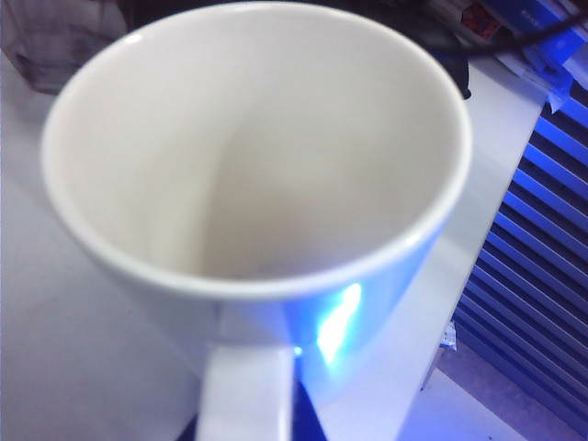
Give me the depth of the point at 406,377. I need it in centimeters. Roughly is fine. 20 centimeters
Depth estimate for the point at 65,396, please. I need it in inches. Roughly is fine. 6 inches
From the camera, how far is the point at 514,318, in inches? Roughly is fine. 39 inches
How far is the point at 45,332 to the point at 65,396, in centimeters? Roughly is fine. 3 centimeters
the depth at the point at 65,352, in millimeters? 161 millimeters
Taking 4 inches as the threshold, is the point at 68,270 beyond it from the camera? Yes
